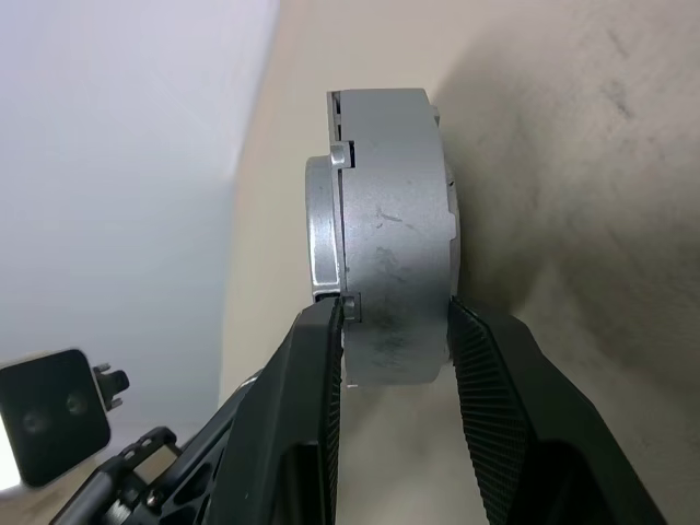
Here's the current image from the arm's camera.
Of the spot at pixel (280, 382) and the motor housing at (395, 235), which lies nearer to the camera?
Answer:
The spot at pixel (280, 382)
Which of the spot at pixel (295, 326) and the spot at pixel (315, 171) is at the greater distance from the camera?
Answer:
The spot at pixel (315, 171)
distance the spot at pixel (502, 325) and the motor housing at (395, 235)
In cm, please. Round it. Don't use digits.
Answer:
Three centimetres
